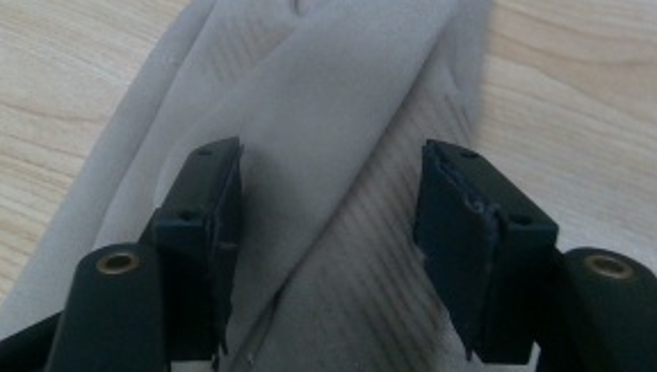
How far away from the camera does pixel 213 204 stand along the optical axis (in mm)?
72

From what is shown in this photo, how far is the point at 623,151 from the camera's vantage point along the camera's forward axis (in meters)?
0.12

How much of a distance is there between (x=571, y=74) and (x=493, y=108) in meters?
0.02

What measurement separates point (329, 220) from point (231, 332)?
0.082 ft

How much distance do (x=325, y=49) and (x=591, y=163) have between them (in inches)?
2.85

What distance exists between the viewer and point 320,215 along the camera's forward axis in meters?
0.09

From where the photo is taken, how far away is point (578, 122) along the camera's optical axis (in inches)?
5.04

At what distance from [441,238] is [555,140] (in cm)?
5.9

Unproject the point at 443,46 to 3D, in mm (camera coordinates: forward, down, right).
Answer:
(107, -30, 24)

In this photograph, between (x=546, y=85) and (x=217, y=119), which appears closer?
(x=217, y=119)

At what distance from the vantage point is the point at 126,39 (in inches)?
5.29

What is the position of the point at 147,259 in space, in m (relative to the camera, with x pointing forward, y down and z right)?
(0.066, 0.010, -0.025)

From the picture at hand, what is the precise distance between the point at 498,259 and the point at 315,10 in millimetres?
65

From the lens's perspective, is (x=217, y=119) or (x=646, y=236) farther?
(x=646, y=236)

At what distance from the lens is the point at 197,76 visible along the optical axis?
10.6 cm

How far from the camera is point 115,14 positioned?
5.43 inches

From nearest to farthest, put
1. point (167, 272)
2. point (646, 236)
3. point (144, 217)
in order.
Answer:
1. point (167, 272)
2. point (144, 217)
3. point (646, 236)

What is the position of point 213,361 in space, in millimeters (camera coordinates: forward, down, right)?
(79, 28, -18)

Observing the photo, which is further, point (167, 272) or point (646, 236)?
point (646, 236)

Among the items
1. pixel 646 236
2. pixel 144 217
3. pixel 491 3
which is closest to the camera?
pixel 144 217

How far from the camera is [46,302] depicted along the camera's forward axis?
8.9cm

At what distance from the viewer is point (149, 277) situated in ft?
0.21

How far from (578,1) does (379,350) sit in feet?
0.38
